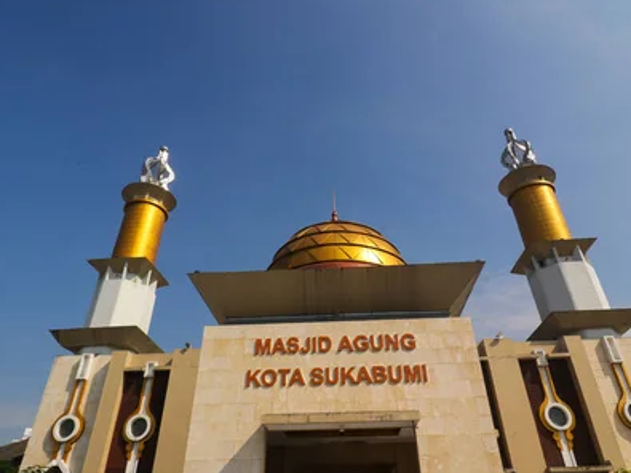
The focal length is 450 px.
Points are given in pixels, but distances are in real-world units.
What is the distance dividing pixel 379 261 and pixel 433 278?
4960 mm

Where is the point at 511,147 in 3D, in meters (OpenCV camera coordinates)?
(14.51, -6.46, 32.55)

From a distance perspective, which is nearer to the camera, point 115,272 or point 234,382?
point 234,382

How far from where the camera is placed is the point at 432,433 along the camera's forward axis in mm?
12496

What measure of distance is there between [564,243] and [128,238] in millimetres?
27442

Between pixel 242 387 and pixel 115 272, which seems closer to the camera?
pixel 242 387

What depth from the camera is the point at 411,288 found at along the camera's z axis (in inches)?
599

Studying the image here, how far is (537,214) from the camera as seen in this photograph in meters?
28.4

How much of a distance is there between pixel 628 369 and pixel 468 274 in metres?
13.5

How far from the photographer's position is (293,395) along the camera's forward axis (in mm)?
13480

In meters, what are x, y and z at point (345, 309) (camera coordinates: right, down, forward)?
(1.09, 2.60, 16.02)

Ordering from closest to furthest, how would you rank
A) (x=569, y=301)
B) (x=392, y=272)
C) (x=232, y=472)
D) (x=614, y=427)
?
(x=232, y=472) < (x=392, y=272) < (x=614, y=427) < (x=569, y=301)

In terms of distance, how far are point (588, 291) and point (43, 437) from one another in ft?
96.6

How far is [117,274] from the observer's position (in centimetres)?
2870

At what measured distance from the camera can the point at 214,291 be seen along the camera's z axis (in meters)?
15.6

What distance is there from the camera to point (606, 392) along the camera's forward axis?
21352mm

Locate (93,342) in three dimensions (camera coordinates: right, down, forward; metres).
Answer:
(-12.24, 5.91, 25.68)

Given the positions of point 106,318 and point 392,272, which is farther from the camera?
point 106,318

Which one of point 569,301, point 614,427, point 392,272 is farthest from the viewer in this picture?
point 569,301

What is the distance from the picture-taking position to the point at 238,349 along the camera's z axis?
14.4m

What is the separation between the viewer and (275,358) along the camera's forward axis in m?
14.1

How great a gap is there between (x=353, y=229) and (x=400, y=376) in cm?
883

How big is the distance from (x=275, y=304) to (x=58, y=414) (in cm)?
1508
